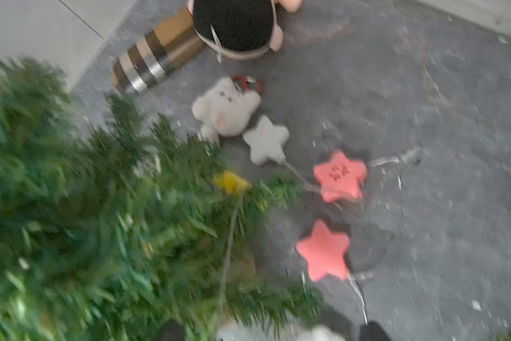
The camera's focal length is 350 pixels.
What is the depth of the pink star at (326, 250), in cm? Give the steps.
Physical size ≈ 5.3 cm
Endpoints: (297, 250), (346, 250)
Apparent size = 346 − 297 = 49 px
Distance from the camera = focal length × physical size ÷ apparent size = 350 × 5.3 ÷ 49 = 37.9 cm
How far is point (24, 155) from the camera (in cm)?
15.1
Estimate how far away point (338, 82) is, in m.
0.44
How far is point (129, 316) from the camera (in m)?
0.16
